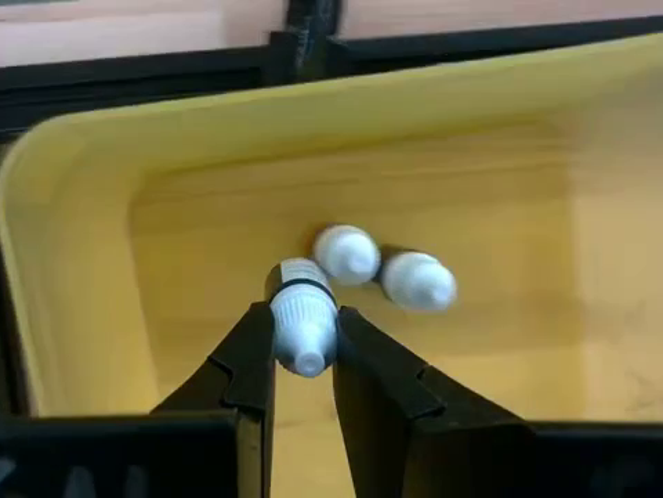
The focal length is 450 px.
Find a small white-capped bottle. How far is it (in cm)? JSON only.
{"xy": [346, 249], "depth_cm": 14.4}
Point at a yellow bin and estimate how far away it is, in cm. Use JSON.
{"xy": [521, 163], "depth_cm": 16.6}
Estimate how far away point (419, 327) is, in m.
0.17
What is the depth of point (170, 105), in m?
0.09
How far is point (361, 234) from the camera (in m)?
0.15
